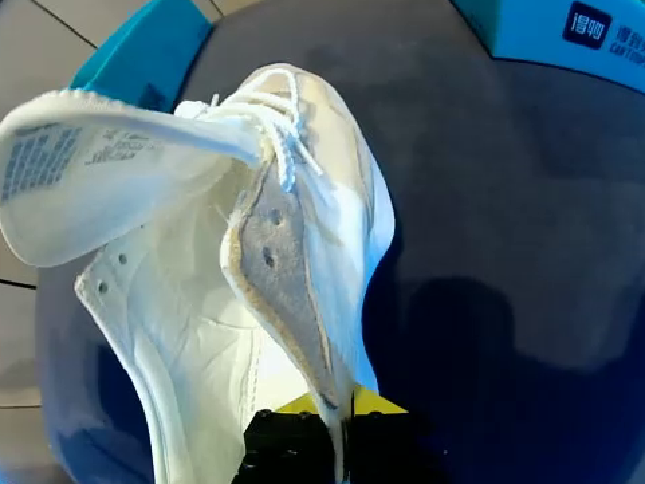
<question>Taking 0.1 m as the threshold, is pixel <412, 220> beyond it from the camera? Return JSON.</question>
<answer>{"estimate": true}</answer>
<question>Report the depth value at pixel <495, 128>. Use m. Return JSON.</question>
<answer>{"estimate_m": 0.188}</answer>
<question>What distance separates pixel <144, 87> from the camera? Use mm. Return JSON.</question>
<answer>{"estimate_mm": 284}</answer>
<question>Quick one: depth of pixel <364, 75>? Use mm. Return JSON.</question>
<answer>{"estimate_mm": 243}</answer>
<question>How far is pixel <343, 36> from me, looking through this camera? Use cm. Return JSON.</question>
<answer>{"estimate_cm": 27.4}</answer>
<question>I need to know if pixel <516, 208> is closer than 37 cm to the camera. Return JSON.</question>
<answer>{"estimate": true}</answer>
